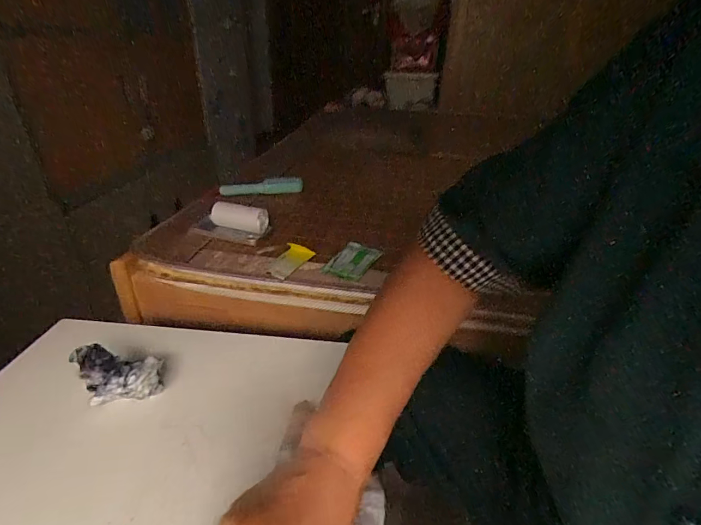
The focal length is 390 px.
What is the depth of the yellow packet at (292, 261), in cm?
63.7
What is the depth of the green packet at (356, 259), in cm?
67.1
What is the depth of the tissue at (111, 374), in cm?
39.5
